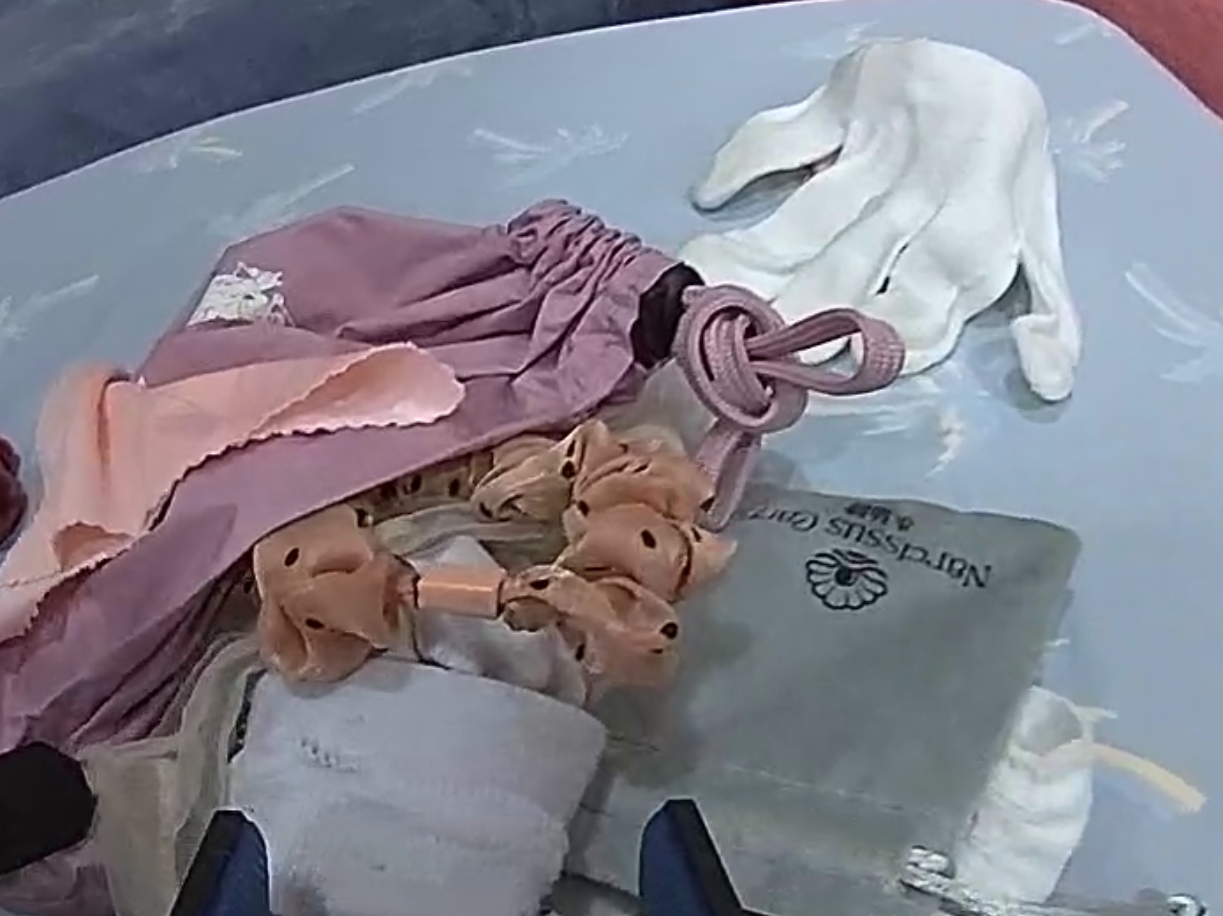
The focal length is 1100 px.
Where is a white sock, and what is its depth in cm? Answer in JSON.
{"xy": [436, 804], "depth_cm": 13.7}
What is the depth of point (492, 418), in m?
0.171
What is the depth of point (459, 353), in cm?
19.1
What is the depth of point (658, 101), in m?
0.321
